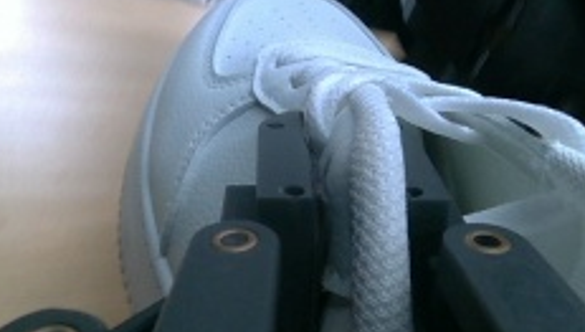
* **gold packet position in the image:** gold packet not found
* **sneaker (x, y):** (x=224, y=110)
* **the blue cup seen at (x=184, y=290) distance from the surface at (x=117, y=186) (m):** no blue cup in view
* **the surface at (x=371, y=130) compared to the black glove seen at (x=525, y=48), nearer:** no black glove in this image
